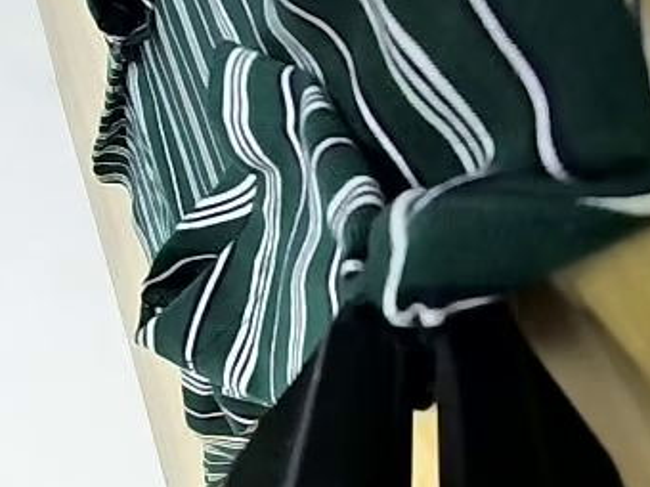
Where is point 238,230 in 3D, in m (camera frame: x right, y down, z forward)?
(-0.028, -0.005, 0.198)

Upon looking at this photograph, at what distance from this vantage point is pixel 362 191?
11.0 cm

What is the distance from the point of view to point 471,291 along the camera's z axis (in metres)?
0.08

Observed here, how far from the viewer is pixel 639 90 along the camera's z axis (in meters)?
0.07

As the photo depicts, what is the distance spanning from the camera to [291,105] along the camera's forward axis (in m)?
0.14

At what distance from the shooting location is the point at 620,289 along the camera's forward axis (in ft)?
0.26

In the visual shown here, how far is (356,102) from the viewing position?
115mm

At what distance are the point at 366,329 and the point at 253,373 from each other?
11.7 centimetres

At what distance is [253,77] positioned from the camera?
6.48 inches

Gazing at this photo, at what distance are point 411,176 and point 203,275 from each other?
13.5 centimetres

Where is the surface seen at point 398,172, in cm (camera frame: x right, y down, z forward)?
(1.3, -1.3, 10.4)

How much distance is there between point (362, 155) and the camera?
0.11 m

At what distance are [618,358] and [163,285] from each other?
191mm
